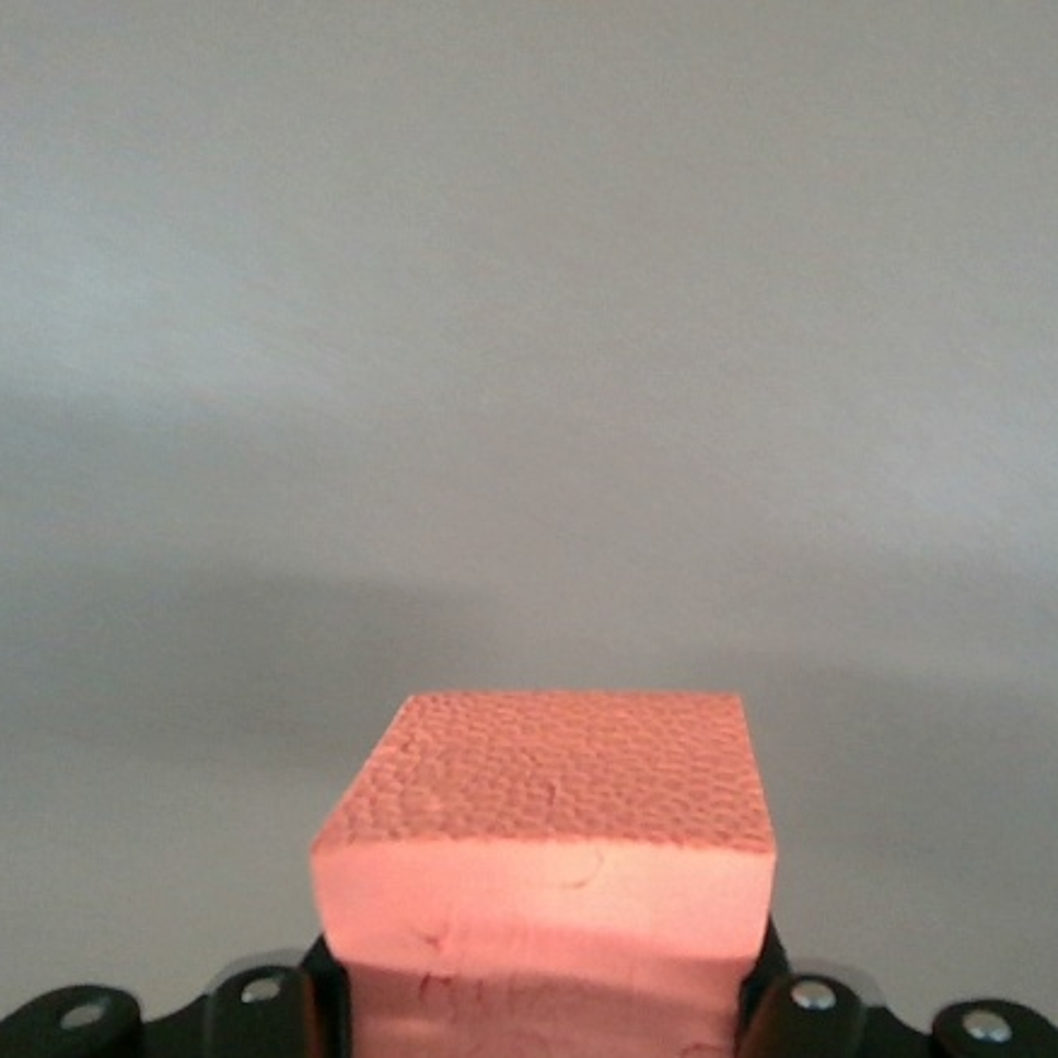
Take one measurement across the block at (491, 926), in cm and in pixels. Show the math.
True size ≈ 5.6 cm
Edge pixels: (324, 926), (764, 926)
Size in the image = 764 - 324 = 440 px
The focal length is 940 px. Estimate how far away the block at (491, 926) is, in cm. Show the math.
Distance = focal length · true size / size in the image = 940 · 5.6 / 440 = 12.0 cm
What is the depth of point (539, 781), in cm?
13.1
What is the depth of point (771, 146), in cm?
31.6
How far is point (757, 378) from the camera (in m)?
0.33
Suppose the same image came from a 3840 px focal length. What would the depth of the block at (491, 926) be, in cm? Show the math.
Distance = focal length · true size / size in the image = 3840 · 5.6 / 440 = 48.9 cm
